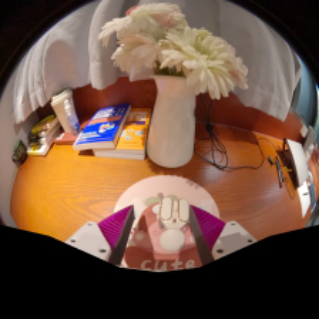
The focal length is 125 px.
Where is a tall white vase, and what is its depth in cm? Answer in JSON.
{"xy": [171, 125], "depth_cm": 24.2}
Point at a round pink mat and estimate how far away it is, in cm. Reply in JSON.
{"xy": [144, 191], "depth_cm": 27.1}
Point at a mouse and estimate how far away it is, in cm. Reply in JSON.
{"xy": [173, 218], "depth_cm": 20.4}
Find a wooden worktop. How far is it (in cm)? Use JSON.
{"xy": [86, 185], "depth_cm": 27.3}
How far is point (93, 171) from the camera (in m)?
0.302
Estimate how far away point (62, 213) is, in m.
0.214
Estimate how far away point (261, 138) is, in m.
0.439
